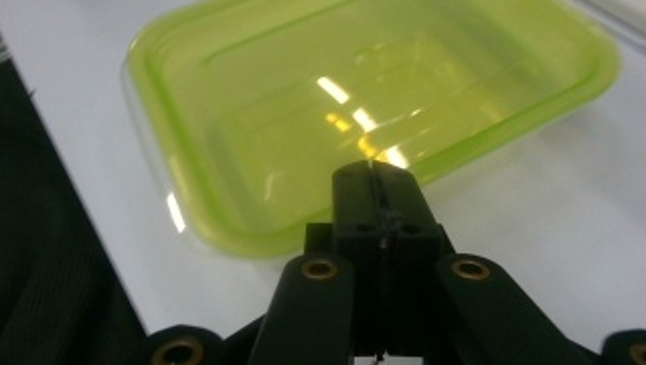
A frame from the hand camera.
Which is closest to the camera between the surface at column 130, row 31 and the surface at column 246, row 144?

The surface at column 246, row 144.

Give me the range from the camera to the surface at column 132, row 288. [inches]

6.5 inches.

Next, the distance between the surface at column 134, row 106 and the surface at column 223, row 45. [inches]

2.0 inches.

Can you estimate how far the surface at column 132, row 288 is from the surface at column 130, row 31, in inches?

5.8 inches.

